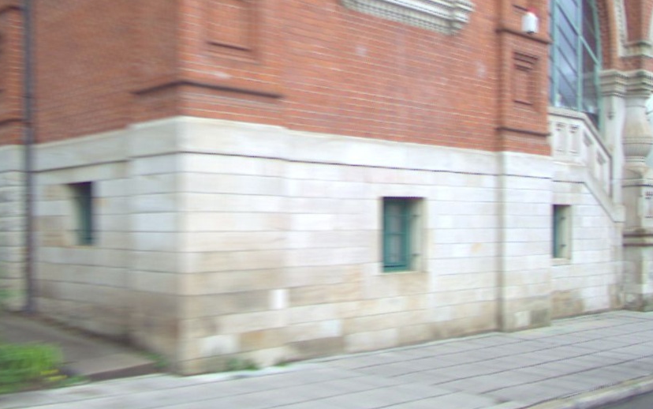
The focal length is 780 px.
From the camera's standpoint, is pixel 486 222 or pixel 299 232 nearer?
pixel 299 232

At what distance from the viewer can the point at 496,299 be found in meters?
12.5

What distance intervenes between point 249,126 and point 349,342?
9.95 feet

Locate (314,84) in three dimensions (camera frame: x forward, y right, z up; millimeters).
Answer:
(9476, -174, 1364)

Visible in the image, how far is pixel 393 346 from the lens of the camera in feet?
34.0

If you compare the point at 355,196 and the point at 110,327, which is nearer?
the point at 110,327

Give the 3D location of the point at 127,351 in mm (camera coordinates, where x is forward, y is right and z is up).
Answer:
(7992, -2080, -1492)

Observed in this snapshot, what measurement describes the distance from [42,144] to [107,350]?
309cm

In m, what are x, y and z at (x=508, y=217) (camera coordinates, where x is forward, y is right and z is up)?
(12.63, 2.63, -0.20)

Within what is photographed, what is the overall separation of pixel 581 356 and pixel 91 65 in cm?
684

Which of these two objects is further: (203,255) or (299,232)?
(299,232)

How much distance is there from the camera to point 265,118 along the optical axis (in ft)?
28.2

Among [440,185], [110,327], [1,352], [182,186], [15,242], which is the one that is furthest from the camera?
[440,185]

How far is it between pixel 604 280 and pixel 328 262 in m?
8.04

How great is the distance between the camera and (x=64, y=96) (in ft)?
31.0

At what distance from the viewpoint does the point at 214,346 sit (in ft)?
26.1

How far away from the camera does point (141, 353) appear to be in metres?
7.95

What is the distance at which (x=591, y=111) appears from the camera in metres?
15.8

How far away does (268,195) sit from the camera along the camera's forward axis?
341 inches

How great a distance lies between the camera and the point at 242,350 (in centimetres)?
828

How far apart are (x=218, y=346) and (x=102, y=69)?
3424 millimetres

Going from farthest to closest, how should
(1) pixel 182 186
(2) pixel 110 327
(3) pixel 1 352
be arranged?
1. (2) pixel 110 327
2. (1) pixel 182 186
3. (3) pixel 1 352

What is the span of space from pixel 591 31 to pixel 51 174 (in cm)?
1155
